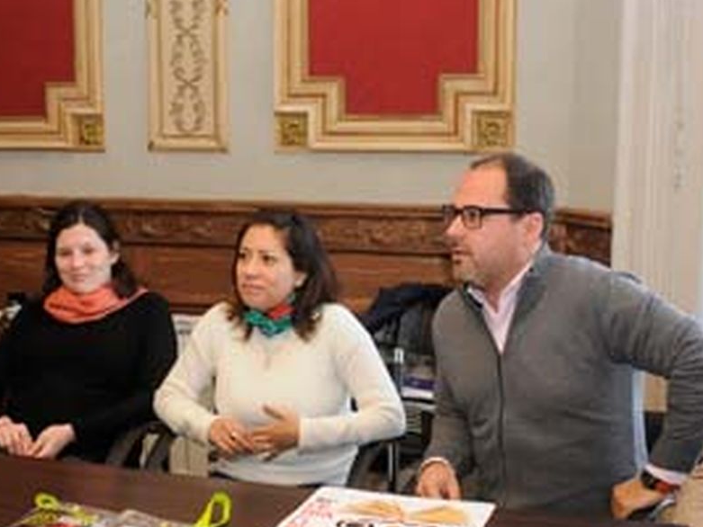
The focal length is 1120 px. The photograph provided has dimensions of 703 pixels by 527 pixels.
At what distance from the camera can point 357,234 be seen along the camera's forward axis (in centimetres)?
386

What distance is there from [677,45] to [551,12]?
550 millimetres

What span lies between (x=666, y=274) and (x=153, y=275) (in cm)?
187

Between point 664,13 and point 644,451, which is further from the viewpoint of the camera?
point 664,13

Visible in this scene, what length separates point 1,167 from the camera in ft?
14.2

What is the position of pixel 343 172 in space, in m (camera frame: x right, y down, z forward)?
(-0.03, -0.31, 3.88)

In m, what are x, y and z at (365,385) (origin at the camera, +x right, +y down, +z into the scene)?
(0.03, 0.28, 2.60)

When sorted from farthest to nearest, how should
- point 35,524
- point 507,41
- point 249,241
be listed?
point 507,41 > point 249,241 > point 35,524

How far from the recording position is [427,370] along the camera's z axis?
3.38 meters

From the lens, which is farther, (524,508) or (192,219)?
(192,219)

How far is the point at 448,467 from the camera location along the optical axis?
2.27 meters

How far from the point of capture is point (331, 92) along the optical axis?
3.84 meters

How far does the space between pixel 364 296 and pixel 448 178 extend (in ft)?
1.62

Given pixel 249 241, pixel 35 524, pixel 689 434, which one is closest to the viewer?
pixel 35 524

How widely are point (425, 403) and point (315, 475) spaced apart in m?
0.76

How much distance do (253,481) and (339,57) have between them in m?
1.78

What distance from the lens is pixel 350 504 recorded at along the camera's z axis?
1.94 metres

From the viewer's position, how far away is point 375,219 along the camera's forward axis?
3833 mm

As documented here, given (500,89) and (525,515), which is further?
(500,89)

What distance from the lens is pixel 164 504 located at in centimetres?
194

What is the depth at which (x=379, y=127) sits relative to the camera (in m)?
3.80

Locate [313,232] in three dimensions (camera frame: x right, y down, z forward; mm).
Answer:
(-92, -75, 2729)

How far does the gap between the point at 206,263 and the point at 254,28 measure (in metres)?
0.85
